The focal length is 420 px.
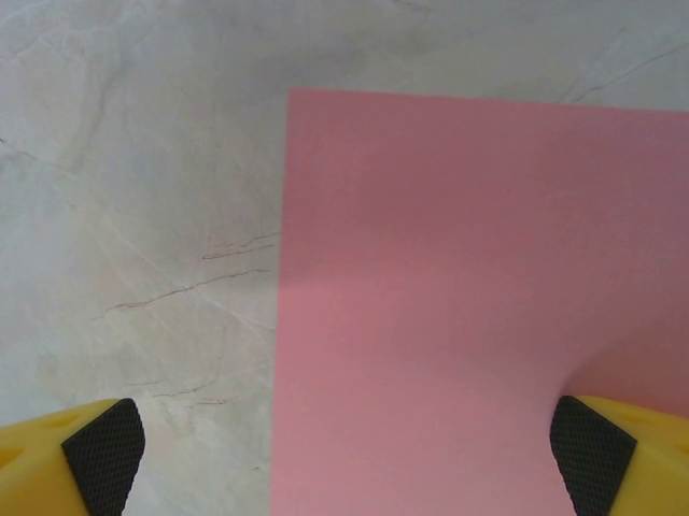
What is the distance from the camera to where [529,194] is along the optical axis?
0.084 metres

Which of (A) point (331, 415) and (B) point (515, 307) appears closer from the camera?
(B) point (515, 307)

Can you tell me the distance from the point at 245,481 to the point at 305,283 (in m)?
0.073

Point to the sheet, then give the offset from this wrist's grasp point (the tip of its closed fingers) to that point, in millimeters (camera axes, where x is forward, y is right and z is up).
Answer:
(473,302), offset (1, 28, 26)

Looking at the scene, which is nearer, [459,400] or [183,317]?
[459,400]

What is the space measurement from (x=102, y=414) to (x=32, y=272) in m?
0.093

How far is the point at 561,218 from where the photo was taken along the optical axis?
8.3 cm

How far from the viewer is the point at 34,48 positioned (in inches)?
4.74

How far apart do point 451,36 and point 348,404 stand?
0.090m

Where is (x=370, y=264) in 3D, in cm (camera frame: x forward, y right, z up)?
(10.0, 0.7, -0.1)

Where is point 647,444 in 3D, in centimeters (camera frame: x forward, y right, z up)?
(6.7, 4.9, -3.0)

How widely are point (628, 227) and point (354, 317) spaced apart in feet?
0.199

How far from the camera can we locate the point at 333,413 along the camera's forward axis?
0.115 meters

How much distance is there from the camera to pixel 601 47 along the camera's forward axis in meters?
0.074

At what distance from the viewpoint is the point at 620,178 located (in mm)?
78

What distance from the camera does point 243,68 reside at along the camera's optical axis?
99mm

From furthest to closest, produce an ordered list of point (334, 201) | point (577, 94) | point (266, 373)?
point (266, 373) → point (334, 201) → point (577, 94)

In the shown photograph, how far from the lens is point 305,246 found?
0.345 ft
